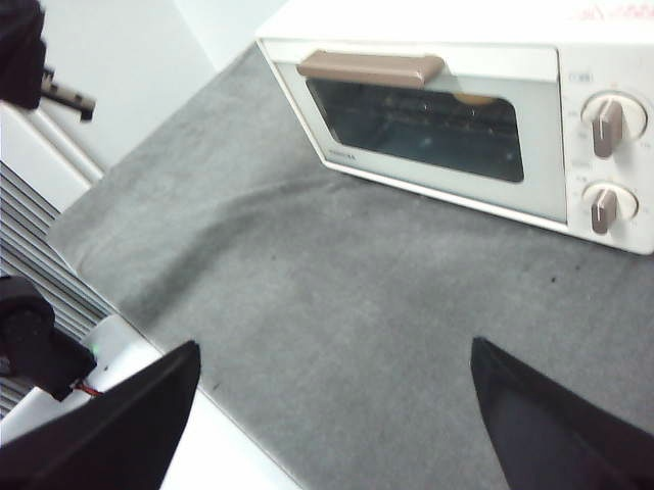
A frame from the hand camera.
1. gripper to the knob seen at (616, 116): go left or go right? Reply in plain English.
Right, that's it.
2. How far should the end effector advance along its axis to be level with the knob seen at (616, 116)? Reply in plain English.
17.4 cm in the pointing direction.
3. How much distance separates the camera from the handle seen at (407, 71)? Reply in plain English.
Looks like 33.3 cm.
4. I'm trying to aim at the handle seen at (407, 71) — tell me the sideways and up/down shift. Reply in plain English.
Roughly 5.1 cm right and 6.7 cm up.
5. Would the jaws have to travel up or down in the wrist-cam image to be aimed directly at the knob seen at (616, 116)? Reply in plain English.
Should be up.
